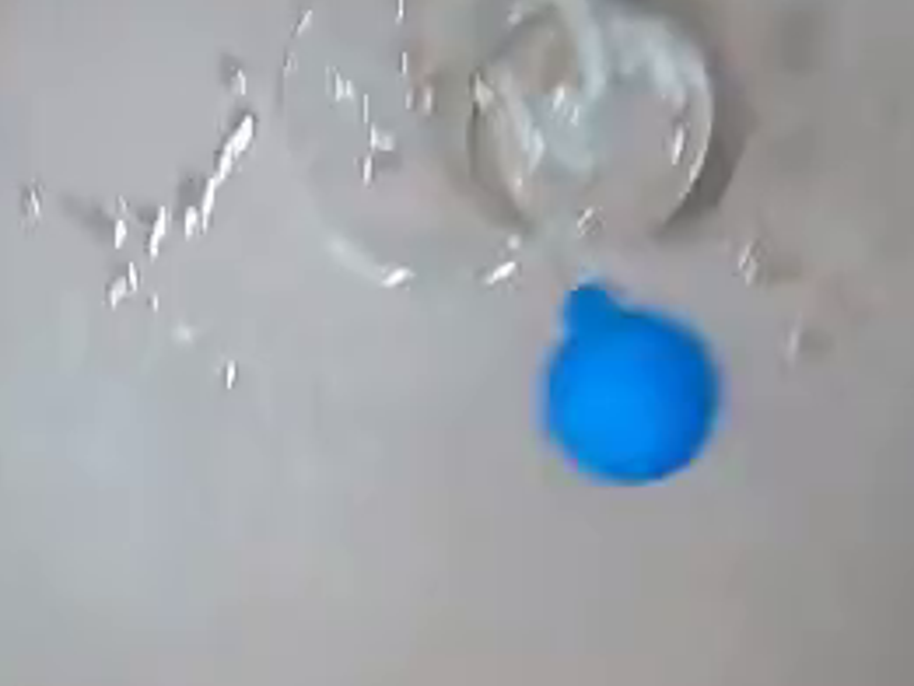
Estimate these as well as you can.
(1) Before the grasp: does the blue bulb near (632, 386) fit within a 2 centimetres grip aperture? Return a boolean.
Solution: false
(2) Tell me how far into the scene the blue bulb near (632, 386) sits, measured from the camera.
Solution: 24.9 centimetres
